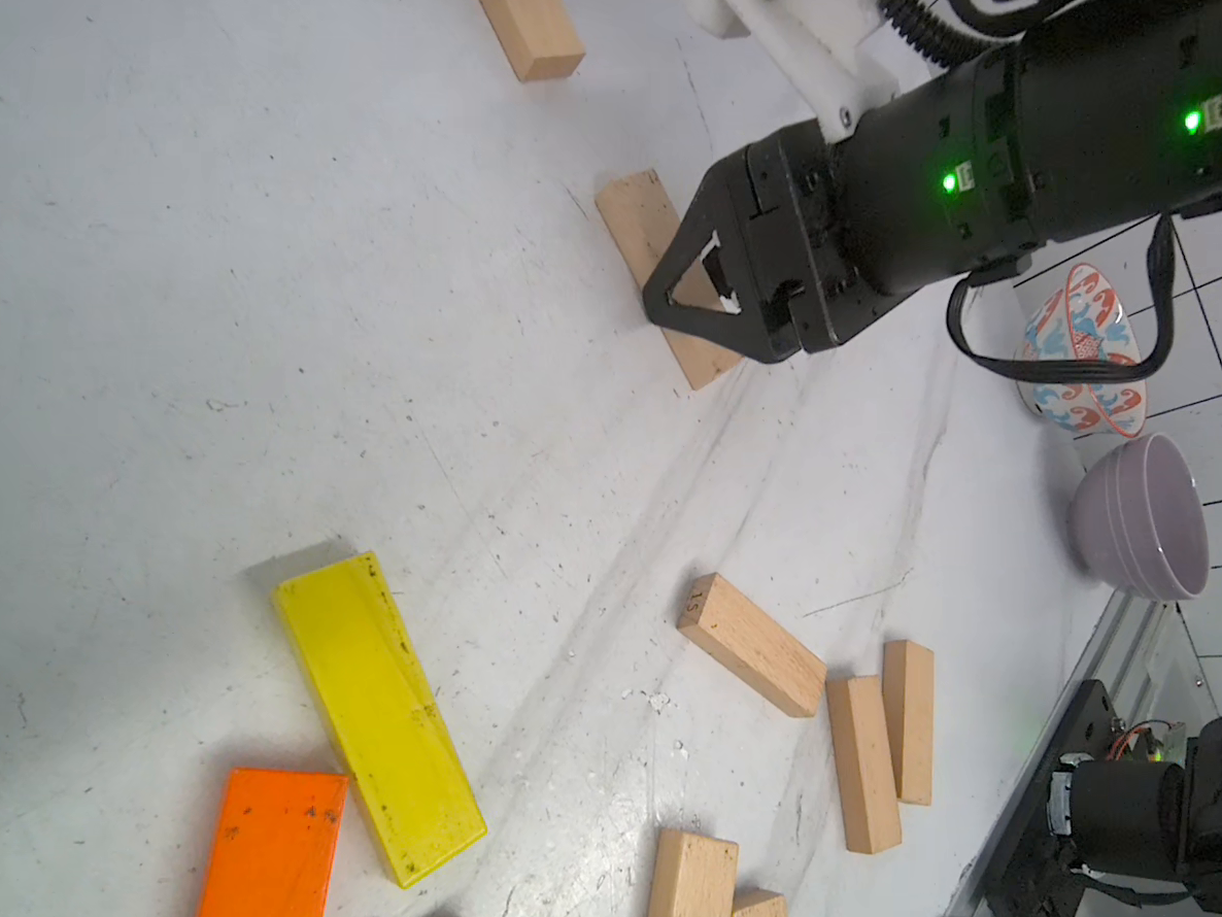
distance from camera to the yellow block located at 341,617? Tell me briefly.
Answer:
The estimated depth of the yellow block located at 341,617 from the camera is 200 mm.
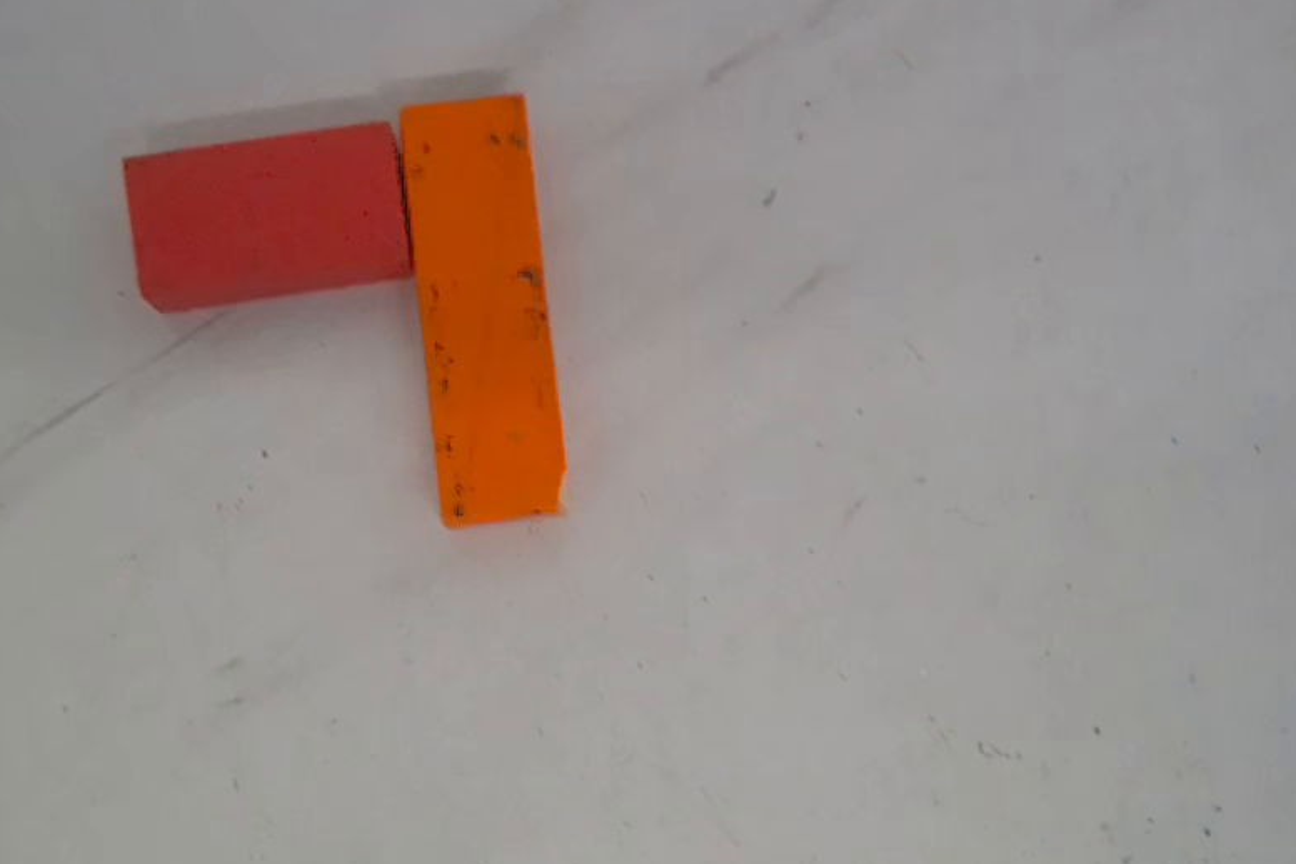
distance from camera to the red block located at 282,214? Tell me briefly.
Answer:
The estimated depth of the red block located at 282,214 from the camera is 244 mm.
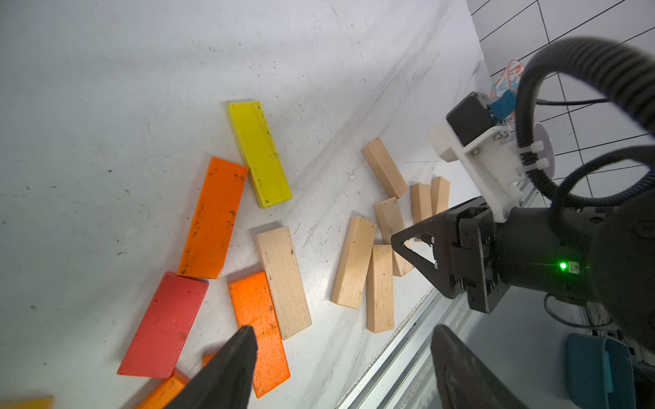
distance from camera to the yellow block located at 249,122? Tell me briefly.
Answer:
The estimated depth of the yellow block located at 249,122 from the camera is 203 mm.
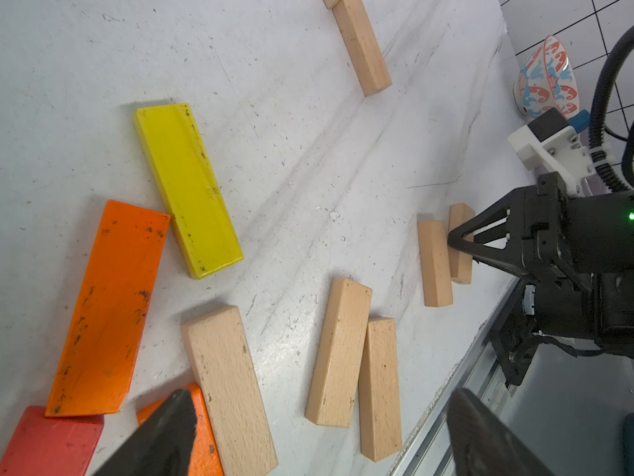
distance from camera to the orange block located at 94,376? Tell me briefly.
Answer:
The estimated depth of the orange block located at 94,376 from the camera is 140 mm.
